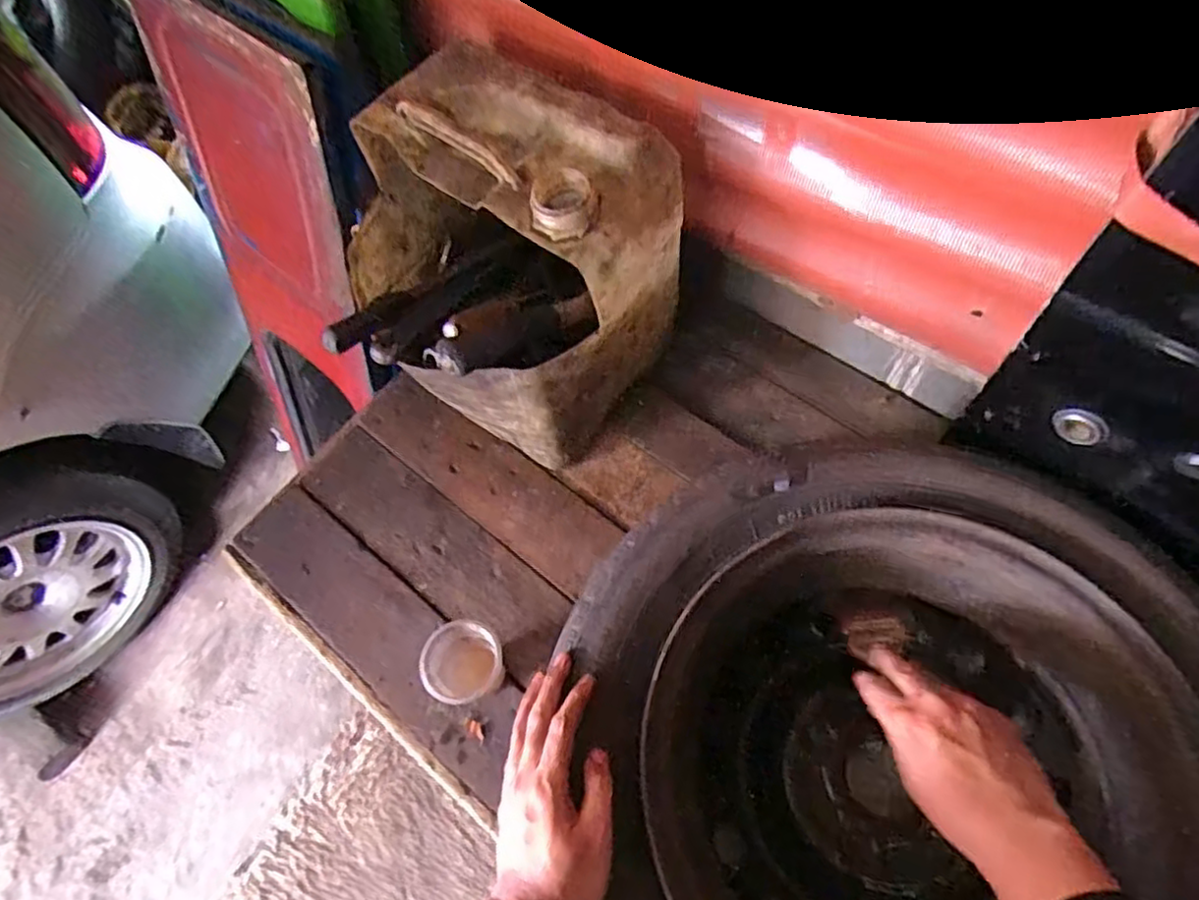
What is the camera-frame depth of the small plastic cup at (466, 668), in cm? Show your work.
Edges: (418, 662), (503, 663)
Physical size across the view ~ 8.0 cm
Size in the image = sqrt((503 - 418)**2 + (663 - 662)**2) = 85 px
Focal length ~ 700 px
Depth = focal length * physical size / size in the image = 700 * 8.0 / 85 = 65.9 cm
